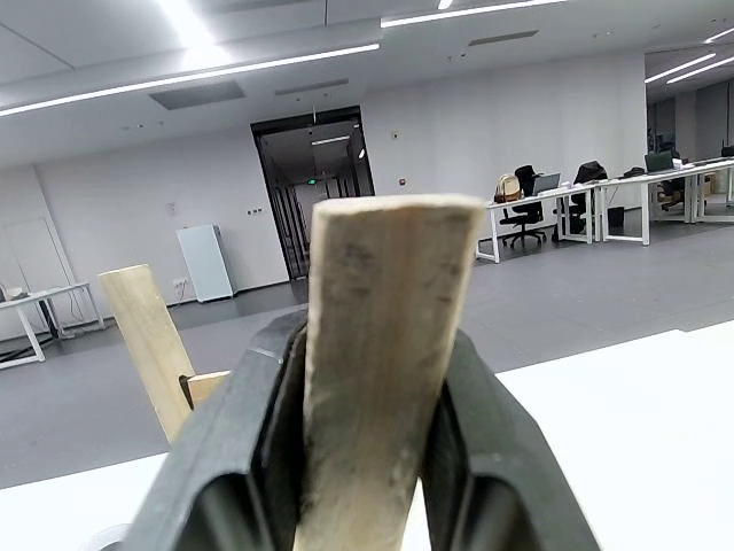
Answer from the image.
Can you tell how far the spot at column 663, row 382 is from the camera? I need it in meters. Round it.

0.37 m from the camera.

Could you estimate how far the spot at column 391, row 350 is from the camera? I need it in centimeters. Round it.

Roughly 6 cm.

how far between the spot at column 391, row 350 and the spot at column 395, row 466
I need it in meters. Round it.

My estimate is 0.03 m.

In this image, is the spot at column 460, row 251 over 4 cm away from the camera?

Yes.

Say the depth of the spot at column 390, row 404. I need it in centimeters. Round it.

Its depth is about 6 cm.

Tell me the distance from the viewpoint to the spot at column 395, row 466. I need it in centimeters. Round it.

Roughly 7 cm from the viewpoint.

